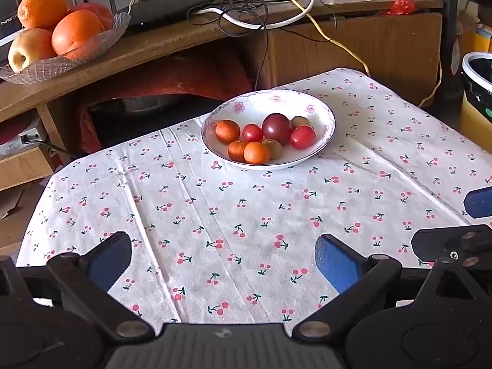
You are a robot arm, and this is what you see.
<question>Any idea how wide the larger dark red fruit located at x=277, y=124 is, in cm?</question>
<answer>3.7 cm.</answer>
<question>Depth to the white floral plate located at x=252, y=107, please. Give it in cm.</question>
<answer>46.3 cm.</answer>
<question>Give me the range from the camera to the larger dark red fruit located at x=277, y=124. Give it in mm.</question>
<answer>380 mm.</answer>
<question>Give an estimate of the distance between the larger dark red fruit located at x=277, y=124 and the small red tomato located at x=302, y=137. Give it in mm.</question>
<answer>36 mm.</answer>
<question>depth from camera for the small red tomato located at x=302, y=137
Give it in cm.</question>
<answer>37.2 cm.</answer>
